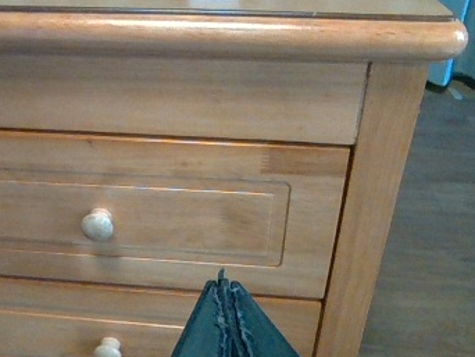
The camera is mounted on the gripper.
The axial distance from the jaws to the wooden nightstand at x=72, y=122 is 0.293 meters.
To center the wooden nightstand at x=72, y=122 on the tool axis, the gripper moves 0.076 meters left and 0.103 meters down.
